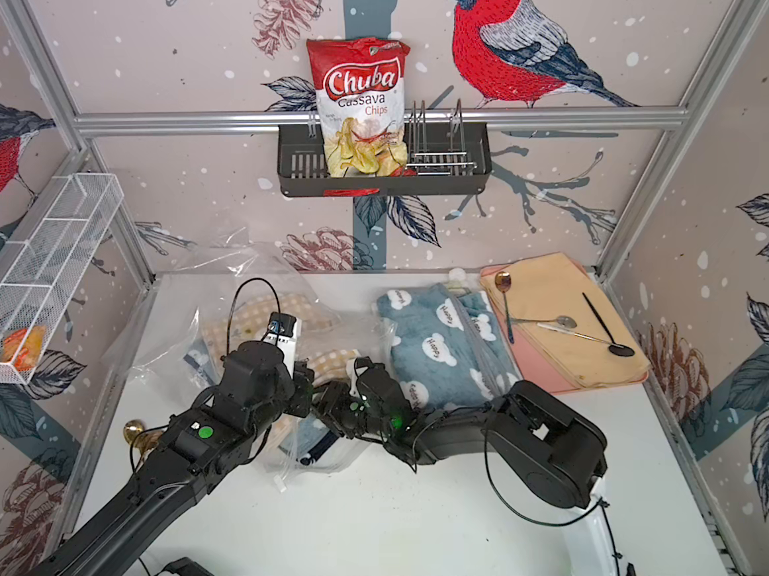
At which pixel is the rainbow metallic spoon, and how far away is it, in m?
(503, 280), 1.187 m
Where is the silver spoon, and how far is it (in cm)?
(566, 321), 112.6 cm
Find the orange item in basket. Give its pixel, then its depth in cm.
(24, 346), 67.5 cm
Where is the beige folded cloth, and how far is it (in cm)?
(562, 307), 116.0 cm
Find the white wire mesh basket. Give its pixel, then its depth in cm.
(45, 266), 81.7 cm
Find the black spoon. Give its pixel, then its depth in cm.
(615, 348), 106.6 cm
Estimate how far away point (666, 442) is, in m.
0.947
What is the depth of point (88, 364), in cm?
102.6
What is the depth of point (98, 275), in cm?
108.3
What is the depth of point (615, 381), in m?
1.008
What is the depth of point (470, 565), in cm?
80.2
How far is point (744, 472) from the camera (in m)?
0.850
